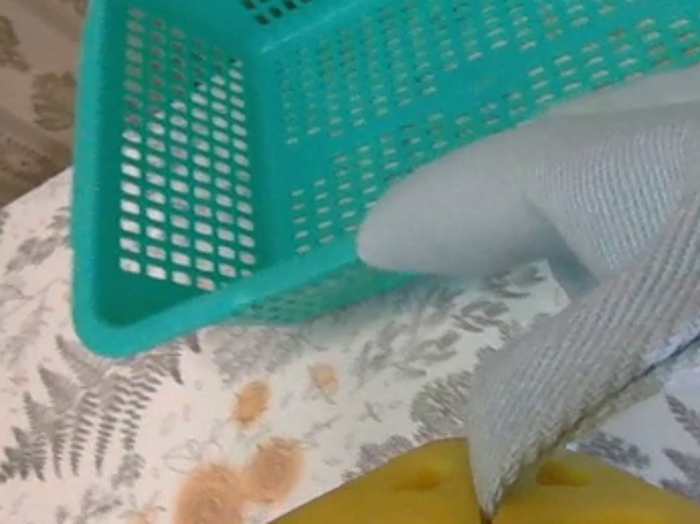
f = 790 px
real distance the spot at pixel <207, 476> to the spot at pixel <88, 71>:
21.6 centimetres.
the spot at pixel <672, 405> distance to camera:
31.4 centimetres.
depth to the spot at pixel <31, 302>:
55.6 centimetres.
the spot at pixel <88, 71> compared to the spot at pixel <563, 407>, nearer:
The spot at pixel <563, 407>.
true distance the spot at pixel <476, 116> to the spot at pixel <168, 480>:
25.0 centimetres.
